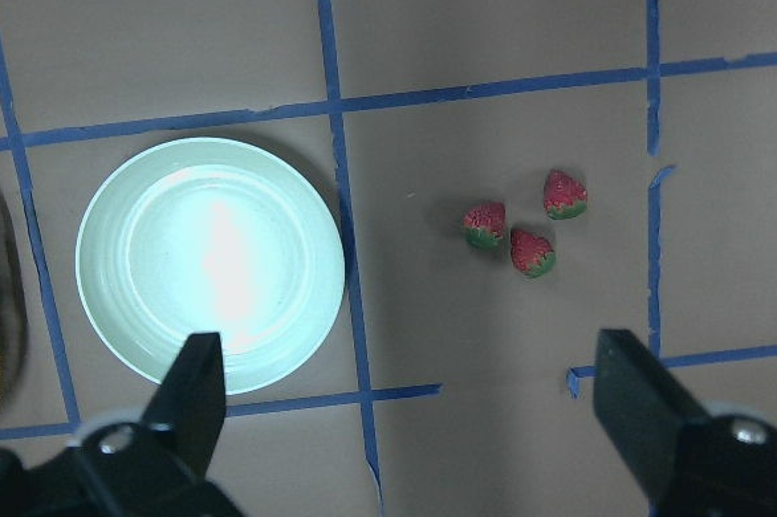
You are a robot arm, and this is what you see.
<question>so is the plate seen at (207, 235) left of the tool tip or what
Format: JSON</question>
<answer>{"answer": true}</answer>
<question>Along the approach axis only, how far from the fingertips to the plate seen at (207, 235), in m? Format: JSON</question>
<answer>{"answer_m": 0.30}</answer>
